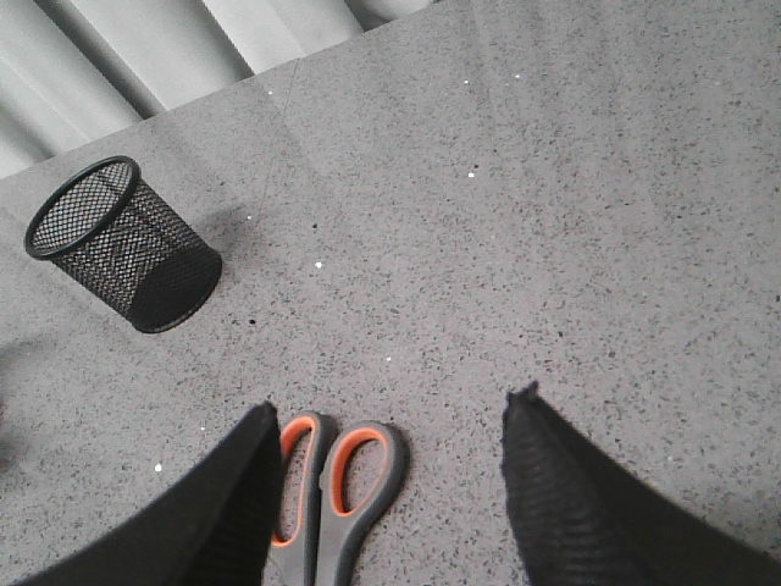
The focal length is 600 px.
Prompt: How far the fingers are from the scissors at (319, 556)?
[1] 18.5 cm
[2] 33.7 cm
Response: 1

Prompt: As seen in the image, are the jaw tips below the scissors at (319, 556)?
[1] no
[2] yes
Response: 1

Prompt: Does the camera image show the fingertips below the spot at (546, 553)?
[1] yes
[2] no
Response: 2

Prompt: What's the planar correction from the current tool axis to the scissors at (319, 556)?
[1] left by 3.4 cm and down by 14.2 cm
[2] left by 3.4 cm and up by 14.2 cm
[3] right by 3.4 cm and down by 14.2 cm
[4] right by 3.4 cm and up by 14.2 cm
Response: 1

